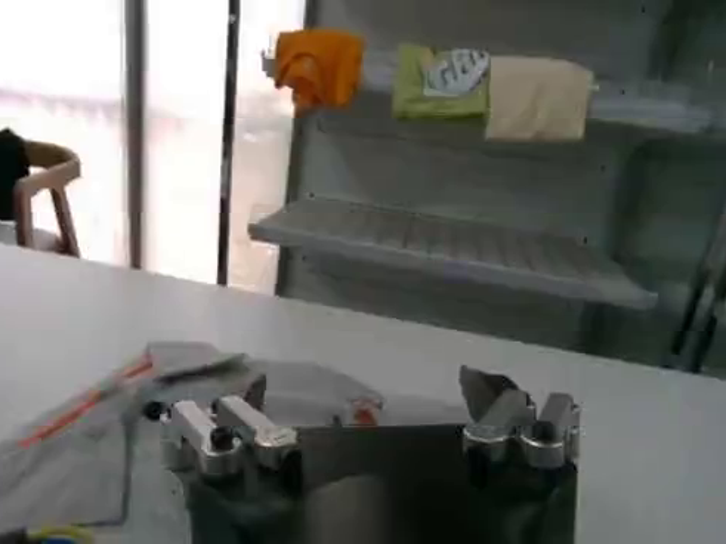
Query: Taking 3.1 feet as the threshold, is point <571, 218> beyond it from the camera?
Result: yes
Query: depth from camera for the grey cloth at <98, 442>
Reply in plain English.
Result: 0.9 feet or so.
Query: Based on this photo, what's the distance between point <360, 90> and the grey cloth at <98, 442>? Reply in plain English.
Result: ~3.0 feet
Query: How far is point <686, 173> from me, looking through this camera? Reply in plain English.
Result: The depth is 4.1 feet.
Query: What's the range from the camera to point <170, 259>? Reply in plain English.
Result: Close to 6.3 feet.
